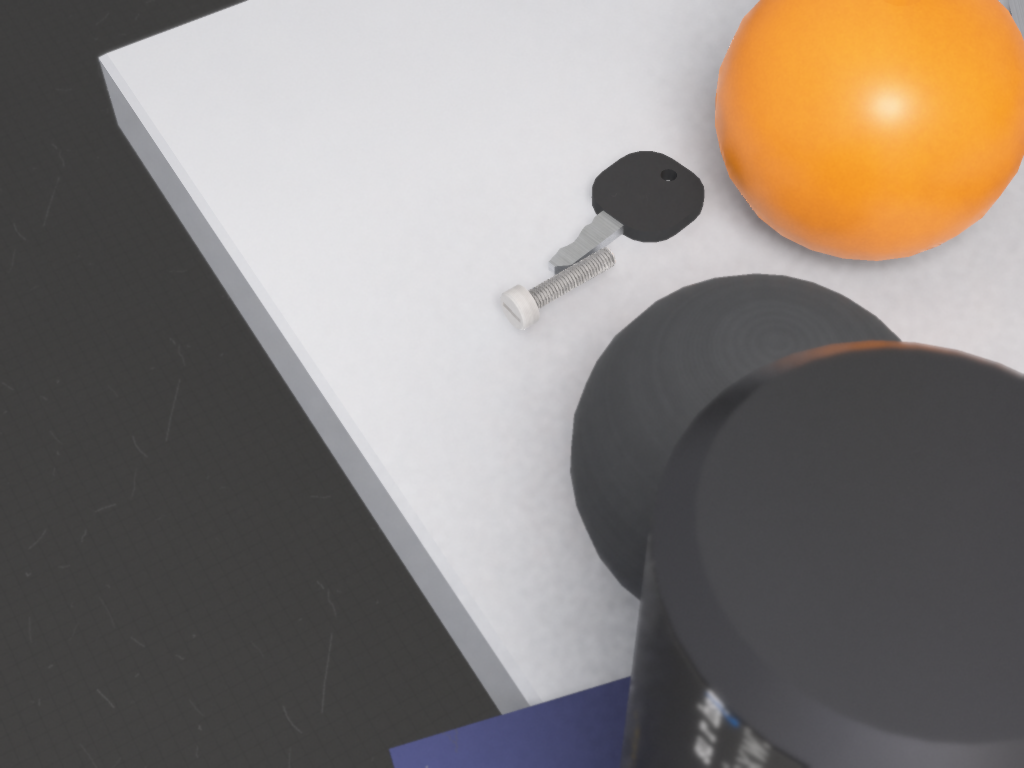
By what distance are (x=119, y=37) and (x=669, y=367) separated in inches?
47.67

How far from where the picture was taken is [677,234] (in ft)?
1.160

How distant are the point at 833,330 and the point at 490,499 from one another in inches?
3.52

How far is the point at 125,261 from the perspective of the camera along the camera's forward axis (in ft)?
3.911

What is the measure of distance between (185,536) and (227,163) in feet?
2.315

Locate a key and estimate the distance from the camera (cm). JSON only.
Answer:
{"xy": [636, 205], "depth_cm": 35.4}

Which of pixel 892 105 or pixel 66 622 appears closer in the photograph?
pixel 892 105

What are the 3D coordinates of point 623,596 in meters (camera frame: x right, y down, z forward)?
(0.022, 0.042, 0.295)

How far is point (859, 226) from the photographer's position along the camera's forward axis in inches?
12.41

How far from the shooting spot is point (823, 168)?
0.308 m

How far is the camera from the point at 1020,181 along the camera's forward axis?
363mm

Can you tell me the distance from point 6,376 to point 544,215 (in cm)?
85.9

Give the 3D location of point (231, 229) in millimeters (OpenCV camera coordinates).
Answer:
(-67, -37, 355)

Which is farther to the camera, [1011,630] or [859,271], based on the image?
[859,271]

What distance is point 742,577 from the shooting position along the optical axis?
0.469 ft

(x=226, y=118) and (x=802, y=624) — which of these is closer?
(x=802, y=624)

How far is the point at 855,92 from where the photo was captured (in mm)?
301

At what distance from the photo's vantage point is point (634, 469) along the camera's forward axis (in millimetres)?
249
